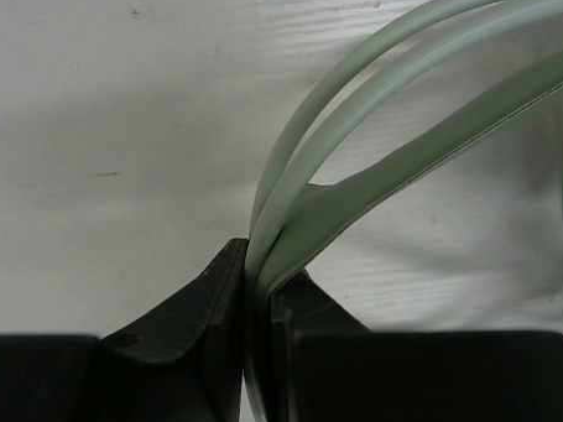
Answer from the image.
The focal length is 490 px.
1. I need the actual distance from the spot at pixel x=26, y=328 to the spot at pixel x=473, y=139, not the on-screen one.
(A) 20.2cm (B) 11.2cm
A
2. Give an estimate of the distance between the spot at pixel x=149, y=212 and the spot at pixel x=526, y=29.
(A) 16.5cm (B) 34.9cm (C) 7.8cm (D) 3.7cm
A
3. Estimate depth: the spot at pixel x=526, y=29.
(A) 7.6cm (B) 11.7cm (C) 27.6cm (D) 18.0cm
D
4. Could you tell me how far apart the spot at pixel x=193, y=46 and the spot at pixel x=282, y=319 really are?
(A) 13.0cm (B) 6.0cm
A
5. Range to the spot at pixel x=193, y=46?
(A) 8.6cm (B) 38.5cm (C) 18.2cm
C
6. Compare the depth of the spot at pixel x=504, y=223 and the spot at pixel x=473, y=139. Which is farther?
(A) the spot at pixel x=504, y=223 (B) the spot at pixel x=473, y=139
A
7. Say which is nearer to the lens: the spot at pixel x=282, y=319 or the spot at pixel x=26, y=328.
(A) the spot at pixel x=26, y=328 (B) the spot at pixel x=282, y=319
B
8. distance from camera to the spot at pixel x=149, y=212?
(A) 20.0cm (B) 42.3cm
A
